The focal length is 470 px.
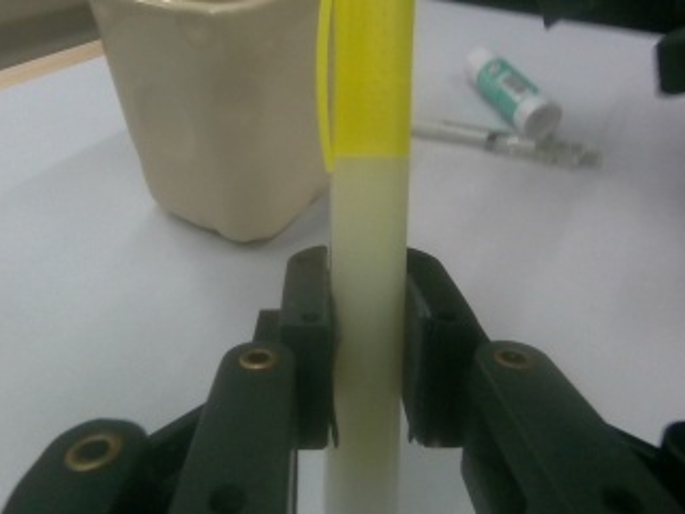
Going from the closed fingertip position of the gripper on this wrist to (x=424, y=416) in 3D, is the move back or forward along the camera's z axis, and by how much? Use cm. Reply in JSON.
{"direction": "back", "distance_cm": 3.2}

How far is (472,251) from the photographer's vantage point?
8.97 inches

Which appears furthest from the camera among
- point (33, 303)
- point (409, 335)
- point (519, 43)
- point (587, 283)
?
point (519, 43)

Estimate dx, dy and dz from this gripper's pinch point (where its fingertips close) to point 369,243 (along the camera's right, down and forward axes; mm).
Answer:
(2, -10, -32)

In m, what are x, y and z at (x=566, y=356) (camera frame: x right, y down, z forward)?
(0.087, 0.039, 0.186)

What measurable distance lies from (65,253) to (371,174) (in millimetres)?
195

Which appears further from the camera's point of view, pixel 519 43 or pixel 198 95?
pixel 519 43

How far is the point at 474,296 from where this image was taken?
20.7cm

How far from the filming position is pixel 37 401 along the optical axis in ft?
0.530

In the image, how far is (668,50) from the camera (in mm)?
164

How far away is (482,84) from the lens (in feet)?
1.109

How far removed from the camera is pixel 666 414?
17.0 centimetres

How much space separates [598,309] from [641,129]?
18.3 cm

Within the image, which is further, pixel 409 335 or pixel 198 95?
pixel 198 95

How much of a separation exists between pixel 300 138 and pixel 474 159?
0.130 metres

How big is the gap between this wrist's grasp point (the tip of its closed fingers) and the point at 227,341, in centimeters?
9.0

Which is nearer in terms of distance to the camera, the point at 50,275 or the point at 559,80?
the point at 50,275

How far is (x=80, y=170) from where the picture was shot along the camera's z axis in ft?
0.874

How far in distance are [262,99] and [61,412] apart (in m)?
0.135

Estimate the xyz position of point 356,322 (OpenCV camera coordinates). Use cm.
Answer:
(0.2, 1.2, 8.7)

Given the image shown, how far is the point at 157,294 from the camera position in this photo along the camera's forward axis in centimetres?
20.0

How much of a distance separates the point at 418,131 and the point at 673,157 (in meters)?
0.155

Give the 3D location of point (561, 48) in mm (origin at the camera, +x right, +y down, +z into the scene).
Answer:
(195, -187, 425)

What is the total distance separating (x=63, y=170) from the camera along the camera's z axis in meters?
0.266

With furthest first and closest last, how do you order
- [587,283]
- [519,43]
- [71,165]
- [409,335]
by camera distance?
[519,43] > [71,165] > [587,283] > [409,335]

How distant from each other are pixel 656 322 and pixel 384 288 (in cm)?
17.0

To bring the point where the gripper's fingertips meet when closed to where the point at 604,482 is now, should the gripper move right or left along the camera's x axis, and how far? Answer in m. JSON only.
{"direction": "right", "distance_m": 0.024}
